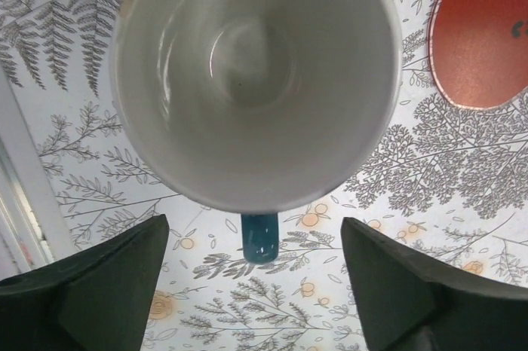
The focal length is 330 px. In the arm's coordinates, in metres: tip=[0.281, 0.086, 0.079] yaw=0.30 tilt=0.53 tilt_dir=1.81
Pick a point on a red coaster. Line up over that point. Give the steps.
Red coaster: at (495, 37)
Going straight down, the gripper lands at: (253, 225)
Offset right in the picture: about 0.142 m
Offset up in the picture: about 0.087 m
Picture right, in the arm's axes = (cos(yaw), sin(yaw)) = (cos(0.30), sin(0.30)) = (0.955, 0.296)
Picture up, in the arm's axes = (-sin(yaw), cos(yaw)) = (-0.296, 0.955)
Move = offset right * picture right + offset up * picture up = 0.142 * (0.955, 0.296) + 0.087 * (-0.296, 0.955) = (0.110, 0.125) m
Target = tip + move = (0.281, 0.086) + (0.110, 0.125) = (0.391, 0.211) m
Length of the move = sqrt(0.110^2 + 0.125^2) = 0.167 m
Lined up before the move (within 0.02 m)? 0.167 >= 0.02, so no
